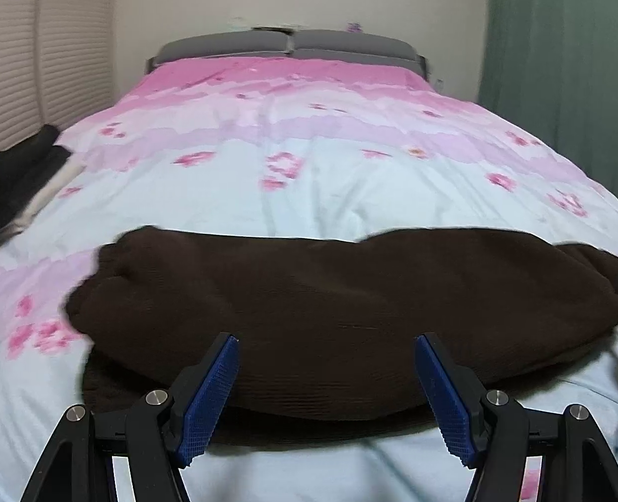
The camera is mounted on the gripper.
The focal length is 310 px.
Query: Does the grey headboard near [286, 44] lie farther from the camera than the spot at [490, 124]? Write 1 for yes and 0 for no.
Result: 1
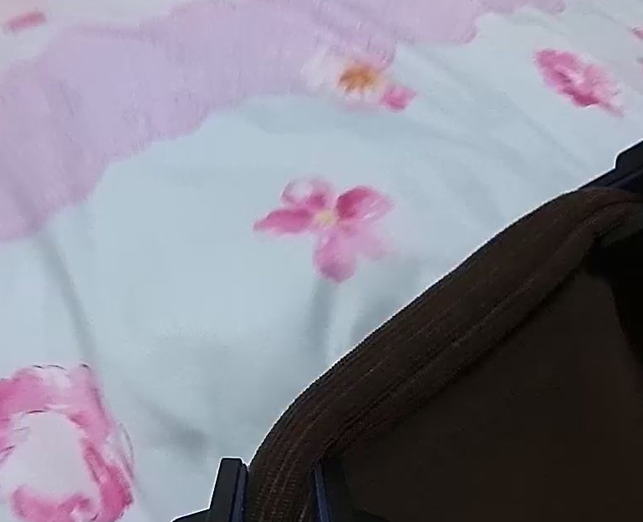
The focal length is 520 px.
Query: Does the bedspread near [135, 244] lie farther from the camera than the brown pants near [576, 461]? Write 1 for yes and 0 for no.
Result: 1
